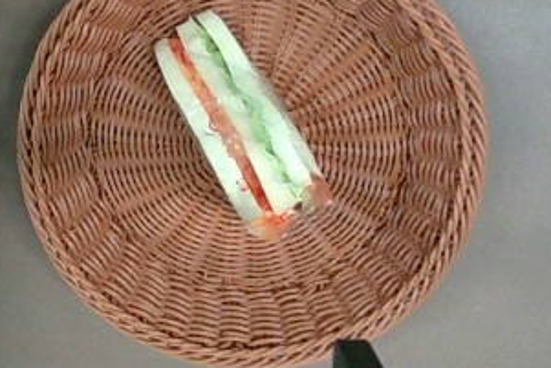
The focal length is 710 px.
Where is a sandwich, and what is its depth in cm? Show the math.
Location: (260, 158)
Edges: (202, 146), (278, 103)
Span in pixels = sqrt((278 - 202)**2 + (146 - 103)**2) = 87 px
True span ~ 5.0 cm
Distance = focal length * true span / span in pixels = 710 * 5.0 / 87 = 40.8 cm
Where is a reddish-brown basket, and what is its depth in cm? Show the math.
Location: (367, 61)
Edges: (19, 143), (486, 143)
Span in pixels = 486 - 19 = 467 px
True span ~ 29.2 cm
Distance = focal length * true span / span in pixels = 710 * 29.2 / 467 = 44.4 cm
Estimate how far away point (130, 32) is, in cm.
47.8
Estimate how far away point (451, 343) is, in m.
0.52
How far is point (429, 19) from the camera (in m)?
0.42
